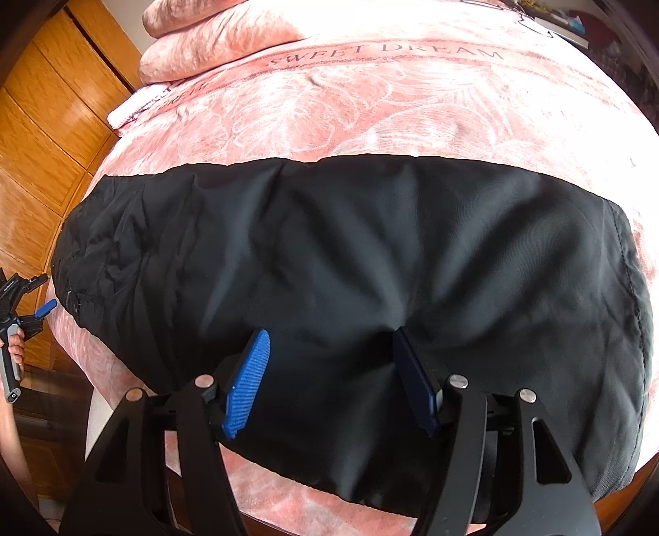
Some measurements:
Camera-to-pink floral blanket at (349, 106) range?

227 millimetres

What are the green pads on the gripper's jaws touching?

The pads on the gripper's jaws are blue, not green, and they are at the dark fabric item.

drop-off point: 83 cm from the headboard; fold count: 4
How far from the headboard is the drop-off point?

The drop-off point is 83 cm from the headboard.

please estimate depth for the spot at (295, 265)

137 millimetres

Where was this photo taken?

Over a bed in a bedroom

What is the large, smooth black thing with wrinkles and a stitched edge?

It is a piece of black fabric, possibly a garment or a cover.

